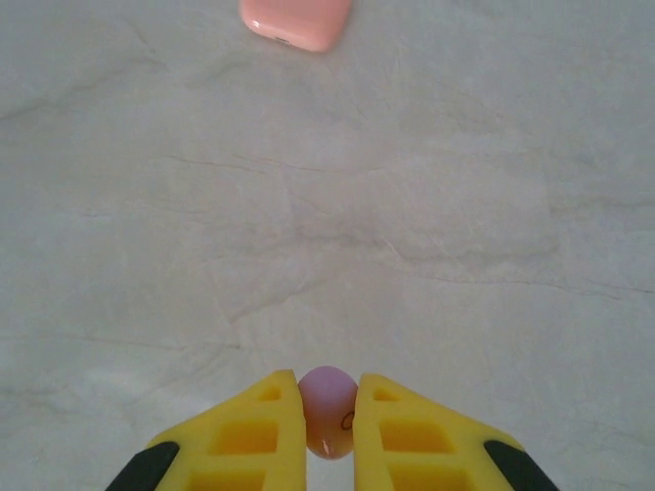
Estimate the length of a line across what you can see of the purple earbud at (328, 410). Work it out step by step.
Physical span ≈ 1.9 cm
Opposite edges: (328, 366), (328, 458)
Span in pixels = 458 - 366 = 92 px
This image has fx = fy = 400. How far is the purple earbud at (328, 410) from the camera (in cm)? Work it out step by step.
Depth = focal length × physical span / span in pixels = 400 × 1.9 / 92 = 8.3 cm
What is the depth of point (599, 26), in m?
0.23
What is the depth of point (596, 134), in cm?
23.0
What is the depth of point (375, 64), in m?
0.24
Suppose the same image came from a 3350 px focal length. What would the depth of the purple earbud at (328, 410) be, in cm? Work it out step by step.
Depth = focal length × physical span / span in pixels = 3350 × 1.9 / 92 = 69.2 cm
